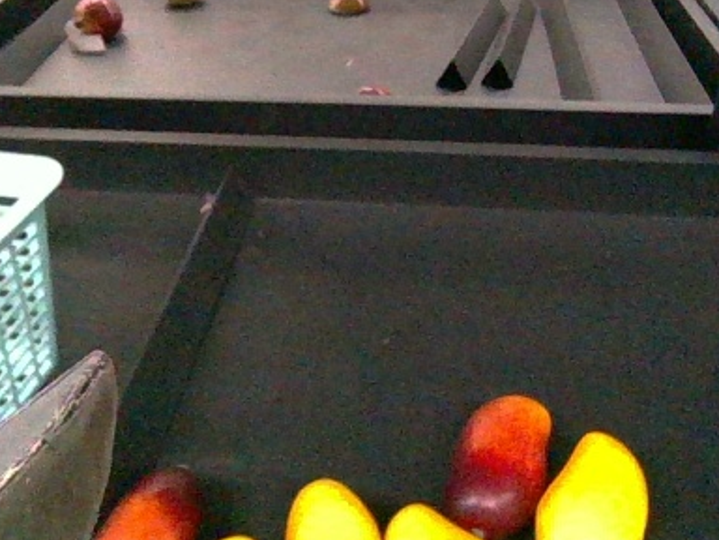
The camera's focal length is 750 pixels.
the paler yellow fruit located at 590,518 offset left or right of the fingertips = right 13.8 centimeters
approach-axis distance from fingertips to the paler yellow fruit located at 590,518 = 23.8 centimeters
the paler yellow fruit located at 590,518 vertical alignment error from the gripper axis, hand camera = down 33.3 centimeters
